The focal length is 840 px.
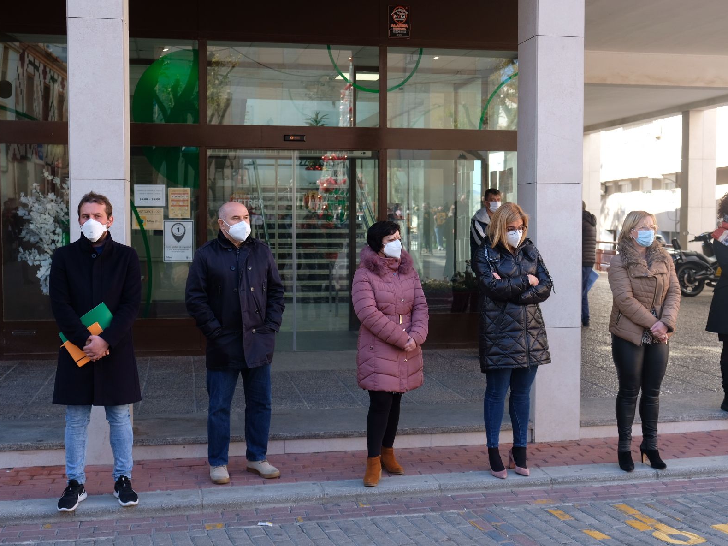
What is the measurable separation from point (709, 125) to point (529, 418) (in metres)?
18.4

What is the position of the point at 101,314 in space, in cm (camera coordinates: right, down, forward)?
(-160, 25, 515)

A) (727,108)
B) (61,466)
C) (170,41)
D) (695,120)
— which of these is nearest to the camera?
(61,466)

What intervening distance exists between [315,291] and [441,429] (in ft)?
15.1

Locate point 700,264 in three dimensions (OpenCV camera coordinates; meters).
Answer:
(7.42, -0.20, 18.40)

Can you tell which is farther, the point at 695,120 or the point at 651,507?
the point at 695,120

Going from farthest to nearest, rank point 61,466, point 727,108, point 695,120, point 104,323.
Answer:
point 727,108
point 695,120
point 61,466
point 104,323

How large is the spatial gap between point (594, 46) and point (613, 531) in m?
11.2

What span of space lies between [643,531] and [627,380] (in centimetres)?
129

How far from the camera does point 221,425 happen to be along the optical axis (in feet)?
18.9

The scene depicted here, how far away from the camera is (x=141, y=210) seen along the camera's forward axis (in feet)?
33.7

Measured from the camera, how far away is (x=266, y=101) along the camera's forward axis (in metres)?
10.6

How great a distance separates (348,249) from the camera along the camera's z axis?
11.1m

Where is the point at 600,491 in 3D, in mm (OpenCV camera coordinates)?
(1644, 1517, 5804)

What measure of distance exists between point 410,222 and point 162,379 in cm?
398

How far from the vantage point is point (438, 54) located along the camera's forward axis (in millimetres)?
10913

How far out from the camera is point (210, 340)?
566 centimetres

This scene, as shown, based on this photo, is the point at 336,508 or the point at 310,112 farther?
the point at 310,112

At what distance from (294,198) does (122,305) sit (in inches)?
227

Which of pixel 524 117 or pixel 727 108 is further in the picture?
pixel 727 108

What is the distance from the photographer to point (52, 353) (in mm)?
9903

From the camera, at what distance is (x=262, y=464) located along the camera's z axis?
591 cm

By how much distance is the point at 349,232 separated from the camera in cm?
1105
